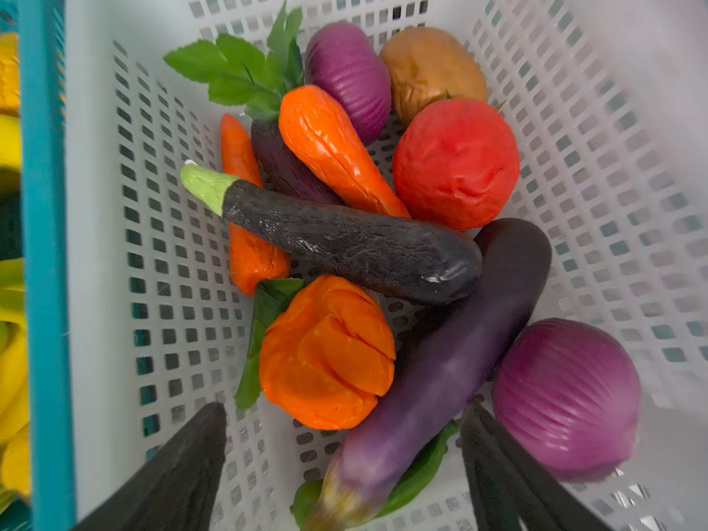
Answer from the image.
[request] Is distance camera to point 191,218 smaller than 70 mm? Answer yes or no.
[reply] no
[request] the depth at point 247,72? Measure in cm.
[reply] 15.5
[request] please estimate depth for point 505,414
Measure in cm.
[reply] 15.9
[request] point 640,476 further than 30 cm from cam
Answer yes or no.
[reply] no
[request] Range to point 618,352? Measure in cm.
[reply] 14.6
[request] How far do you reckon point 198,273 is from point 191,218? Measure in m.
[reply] 0.032
